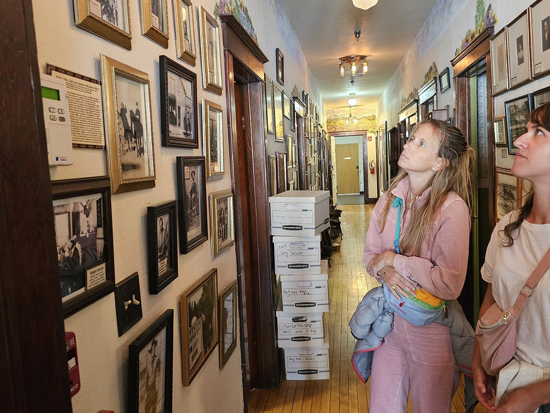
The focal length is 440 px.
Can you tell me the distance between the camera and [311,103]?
7711mm

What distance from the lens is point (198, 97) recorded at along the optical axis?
1.81 meters

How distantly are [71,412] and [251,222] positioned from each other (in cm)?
234

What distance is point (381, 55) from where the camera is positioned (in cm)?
694

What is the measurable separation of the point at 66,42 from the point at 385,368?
5.31 ft

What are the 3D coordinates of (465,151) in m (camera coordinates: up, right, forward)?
(0.23, 0.81, 1.85)

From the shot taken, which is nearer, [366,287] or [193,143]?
[193,143]

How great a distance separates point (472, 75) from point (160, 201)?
3124mm

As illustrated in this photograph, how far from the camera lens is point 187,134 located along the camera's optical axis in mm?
1615

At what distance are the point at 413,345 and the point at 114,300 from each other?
1.20 meters

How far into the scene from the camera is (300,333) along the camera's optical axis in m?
3.10

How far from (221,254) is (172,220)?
693mm

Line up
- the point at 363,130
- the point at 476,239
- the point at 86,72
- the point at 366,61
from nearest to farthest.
the point at 86,72
the point at 476,239
the point at 366,61
the point at 363,130

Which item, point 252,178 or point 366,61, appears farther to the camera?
point 366,61

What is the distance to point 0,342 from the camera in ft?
1.82

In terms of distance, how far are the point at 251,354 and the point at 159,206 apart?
208 centimetres

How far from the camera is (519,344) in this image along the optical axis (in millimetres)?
1261

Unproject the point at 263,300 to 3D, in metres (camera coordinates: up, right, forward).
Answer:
(-0.67, -0.08, 3.10)

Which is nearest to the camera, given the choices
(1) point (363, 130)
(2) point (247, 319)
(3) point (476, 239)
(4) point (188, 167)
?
(4) point (188, 167)

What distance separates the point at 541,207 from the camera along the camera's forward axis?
1283 millimetres

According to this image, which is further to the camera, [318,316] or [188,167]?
[318,316]

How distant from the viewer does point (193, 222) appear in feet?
5.55

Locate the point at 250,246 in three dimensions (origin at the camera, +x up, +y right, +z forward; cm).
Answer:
(-28, -17, 308)
